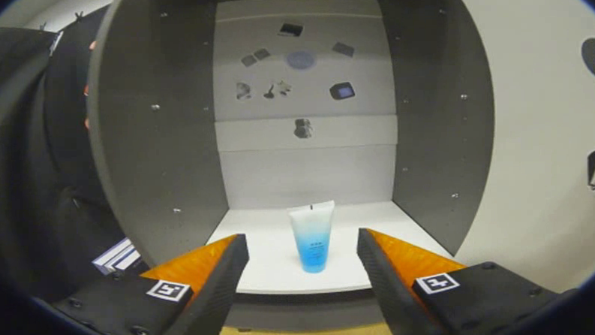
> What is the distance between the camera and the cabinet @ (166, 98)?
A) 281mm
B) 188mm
A)
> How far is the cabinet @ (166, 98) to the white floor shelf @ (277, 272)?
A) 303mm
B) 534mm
A)
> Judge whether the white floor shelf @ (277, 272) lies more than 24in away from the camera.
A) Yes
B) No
B)
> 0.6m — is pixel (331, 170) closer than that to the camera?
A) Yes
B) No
A)
